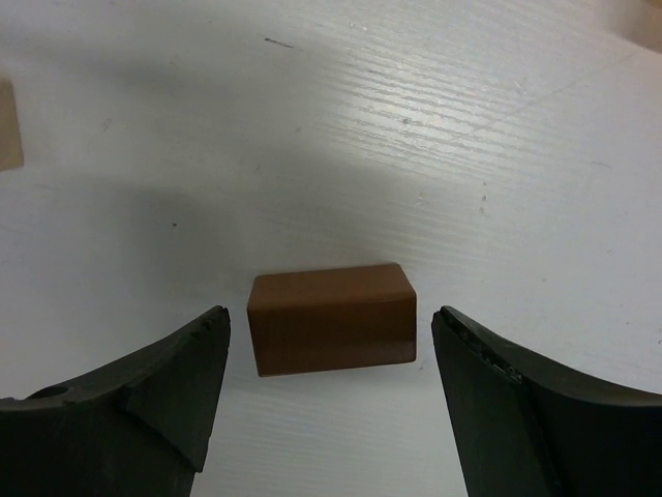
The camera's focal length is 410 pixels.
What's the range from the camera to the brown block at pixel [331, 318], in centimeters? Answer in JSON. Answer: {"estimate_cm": 14.0}
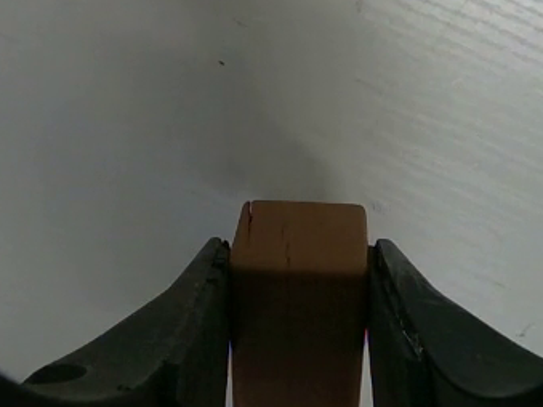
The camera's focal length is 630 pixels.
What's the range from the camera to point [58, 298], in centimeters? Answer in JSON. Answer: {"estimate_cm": 20.3}
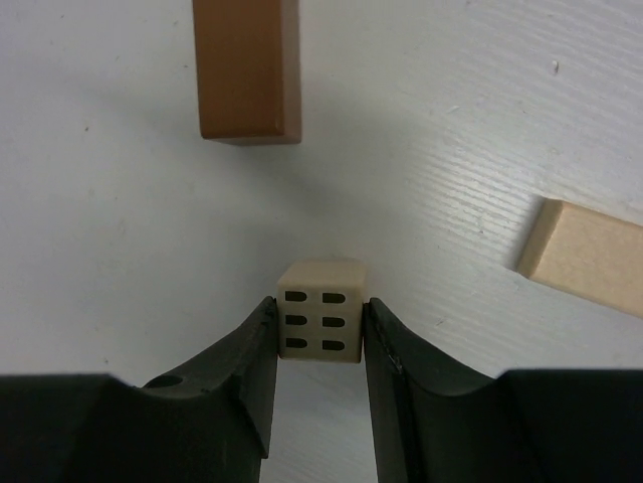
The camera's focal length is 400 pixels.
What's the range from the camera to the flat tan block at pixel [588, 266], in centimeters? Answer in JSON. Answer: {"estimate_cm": 13.2}
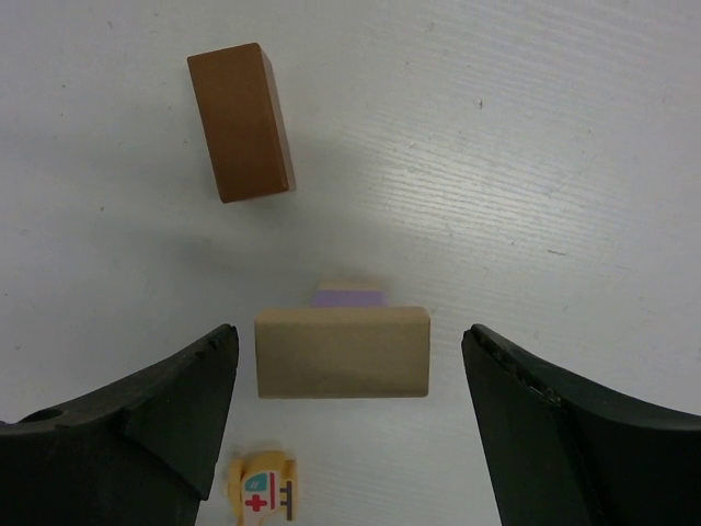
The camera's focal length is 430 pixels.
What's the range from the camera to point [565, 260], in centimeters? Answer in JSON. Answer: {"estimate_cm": 21.5}
